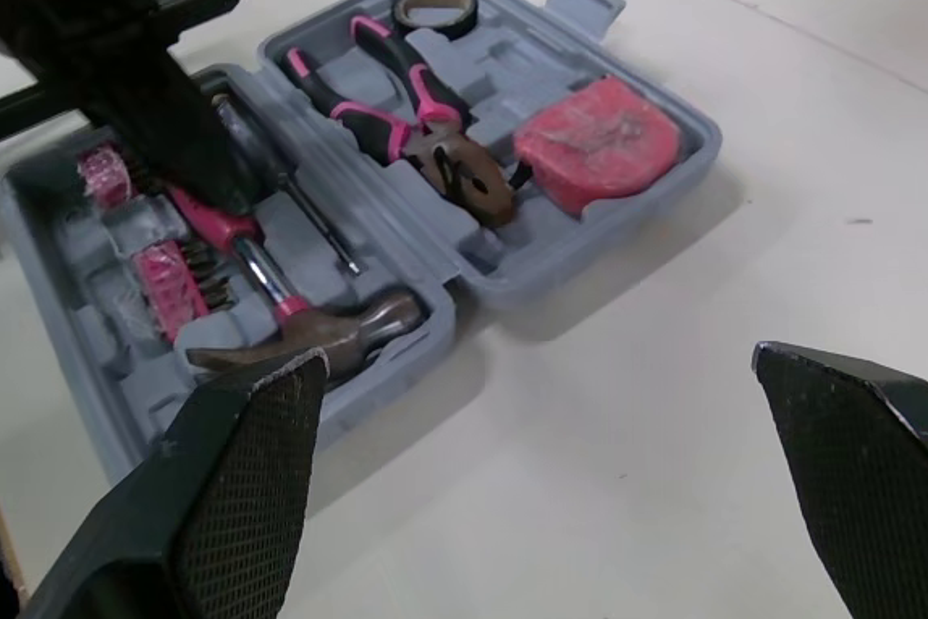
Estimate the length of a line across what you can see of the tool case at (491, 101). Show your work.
Actual size ≈ 18.4 cm
Edge pixels: (271, 255), (620, 12)
Size in pixels = sqrt((620 - 271)^2 + (255 - 12)^2) = 425 px
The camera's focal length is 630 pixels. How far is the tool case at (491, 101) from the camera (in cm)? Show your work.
Depth = focal length * actual size / size in pixels = 630 * 18.4 / 425 = 27.3 cm
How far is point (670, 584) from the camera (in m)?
0.18
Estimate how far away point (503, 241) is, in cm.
24.1
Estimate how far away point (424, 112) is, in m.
0.27
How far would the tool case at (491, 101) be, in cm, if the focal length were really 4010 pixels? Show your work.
Depth = focal length * actual size / size in pixels = 4010 * 18.4 / 425 = 173.6 cm
